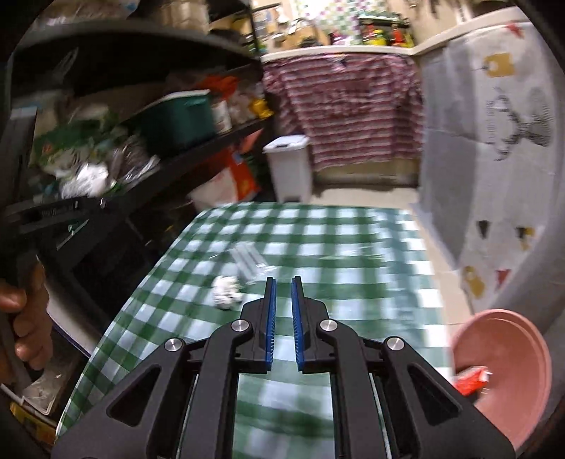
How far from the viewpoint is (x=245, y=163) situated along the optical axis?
937 millimetres

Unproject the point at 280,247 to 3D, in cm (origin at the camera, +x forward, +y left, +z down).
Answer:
(36.8, 0.3, 2.7)

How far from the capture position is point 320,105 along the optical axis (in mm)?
962

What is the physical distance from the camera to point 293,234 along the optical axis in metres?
0.391

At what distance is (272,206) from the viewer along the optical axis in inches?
19.38

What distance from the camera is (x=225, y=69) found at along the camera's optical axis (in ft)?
2.971

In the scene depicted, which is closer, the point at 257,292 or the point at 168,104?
the point at 257,292

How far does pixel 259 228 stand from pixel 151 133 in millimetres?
388

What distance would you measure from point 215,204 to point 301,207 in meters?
0.323

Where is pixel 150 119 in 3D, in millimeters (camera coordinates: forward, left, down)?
(429, 338, -288)

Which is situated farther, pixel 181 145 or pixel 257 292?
pixel 181 145

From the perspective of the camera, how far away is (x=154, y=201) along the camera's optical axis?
553mm

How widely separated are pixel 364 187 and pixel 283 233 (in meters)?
0.981

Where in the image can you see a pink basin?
[509,367]

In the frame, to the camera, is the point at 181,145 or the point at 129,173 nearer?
the point at 129,173

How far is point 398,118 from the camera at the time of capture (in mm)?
895

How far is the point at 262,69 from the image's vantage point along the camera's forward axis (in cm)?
90.3

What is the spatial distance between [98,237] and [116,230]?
207 mm
